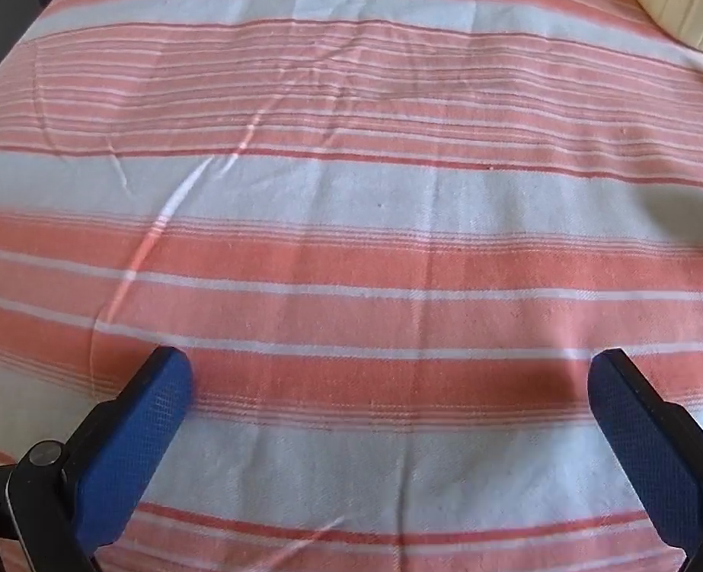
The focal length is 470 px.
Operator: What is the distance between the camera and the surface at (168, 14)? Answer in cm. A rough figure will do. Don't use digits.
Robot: nineteen centimetres
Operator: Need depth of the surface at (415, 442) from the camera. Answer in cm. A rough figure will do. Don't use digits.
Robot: eleven centimetres
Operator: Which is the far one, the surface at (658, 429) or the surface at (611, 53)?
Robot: the surface at (611, 53)
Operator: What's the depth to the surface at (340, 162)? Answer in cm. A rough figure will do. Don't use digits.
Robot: fifteen centimetres
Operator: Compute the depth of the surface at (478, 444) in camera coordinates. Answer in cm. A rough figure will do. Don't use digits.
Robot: eleven centimetres
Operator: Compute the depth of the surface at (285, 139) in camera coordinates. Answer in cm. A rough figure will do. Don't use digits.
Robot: fifteen centimetres
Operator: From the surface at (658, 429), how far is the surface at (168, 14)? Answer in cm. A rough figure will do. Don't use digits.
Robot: twenty-five centimetres
